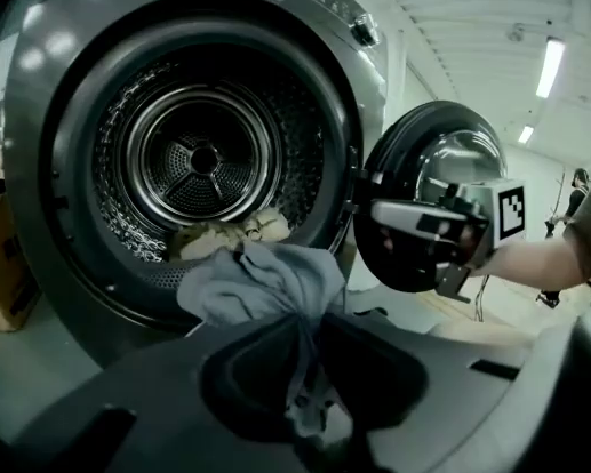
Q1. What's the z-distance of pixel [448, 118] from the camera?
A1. 21.4 cm

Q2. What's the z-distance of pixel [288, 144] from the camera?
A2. 60.6 cm

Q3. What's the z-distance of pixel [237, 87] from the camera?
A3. 45.4 cm

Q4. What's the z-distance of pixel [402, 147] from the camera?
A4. 24.7 cm

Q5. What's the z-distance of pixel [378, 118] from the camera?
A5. 28.3 cm

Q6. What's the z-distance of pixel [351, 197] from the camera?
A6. 32.2 cm

